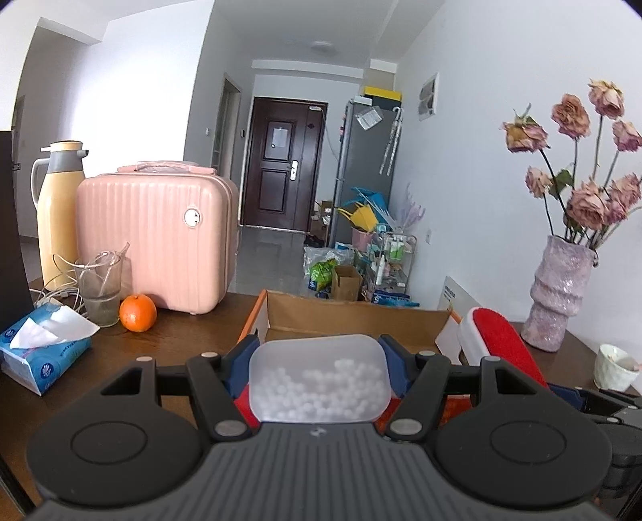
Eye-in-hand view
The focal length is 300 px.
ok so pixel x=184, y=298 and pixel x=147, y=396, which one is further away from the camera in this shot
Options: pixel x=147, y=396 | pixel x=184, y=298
pixel x=184, y=298

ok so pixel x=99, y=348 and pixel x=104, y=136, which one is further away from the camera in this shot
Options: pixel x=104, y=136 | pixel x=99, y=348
pixel x=104, y=136

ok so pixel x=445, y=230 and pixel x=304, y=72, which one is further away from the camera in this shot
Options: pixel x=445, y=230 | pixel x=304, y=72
pixel x=304, y=72

